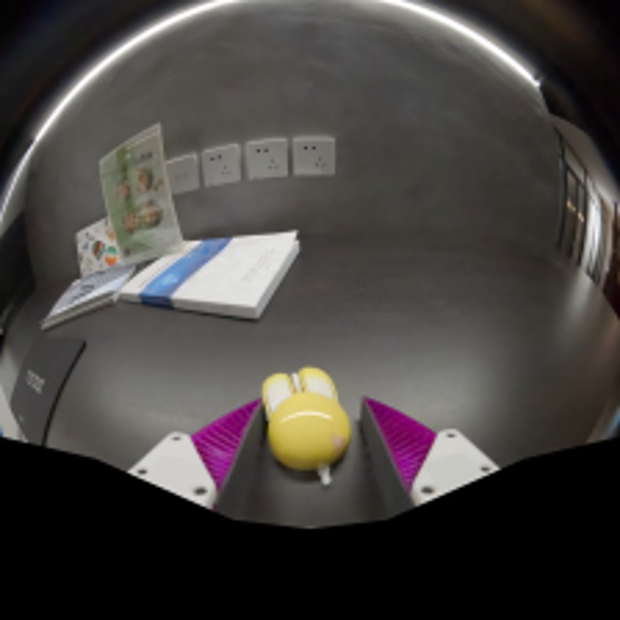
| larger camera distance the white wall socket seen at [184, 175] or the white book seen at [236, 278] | the white wall socket |
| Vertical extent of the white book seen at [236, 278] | 3 cm |
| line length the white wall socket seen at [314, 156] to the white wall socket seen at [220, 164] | 21 cm |
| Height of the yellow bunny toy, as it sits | 5 cm |
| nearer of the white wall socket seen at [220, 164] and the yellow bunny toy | the yellow bunny toy |
